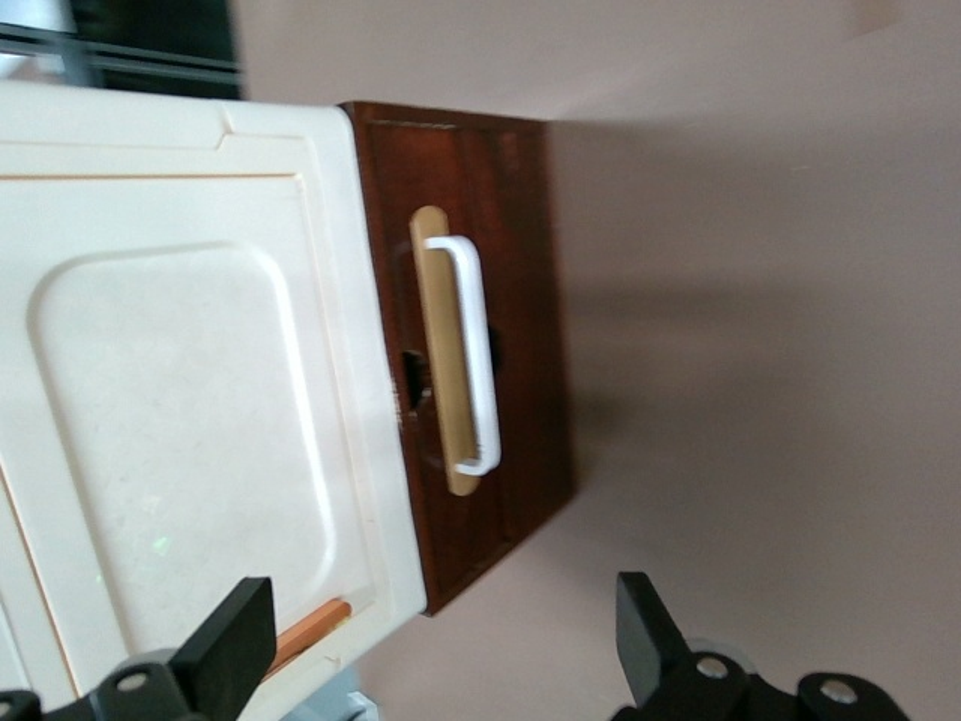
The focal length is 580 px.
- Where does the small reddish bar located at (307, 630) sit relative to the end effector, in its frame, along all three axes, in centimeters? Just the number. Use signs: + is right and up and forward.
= -9.1, -12.8, +15.6
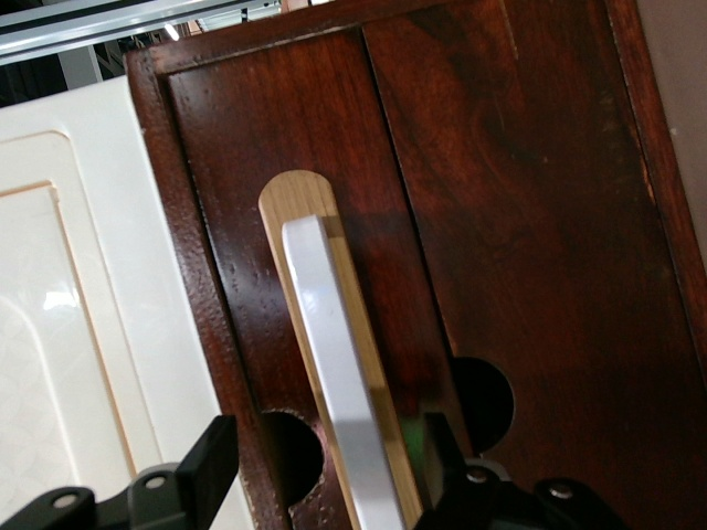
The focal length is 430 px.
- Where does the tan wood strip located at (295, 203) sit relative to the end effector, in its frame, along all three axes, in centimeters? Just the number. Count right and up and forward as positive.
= -1.2, +7.7, +1.7
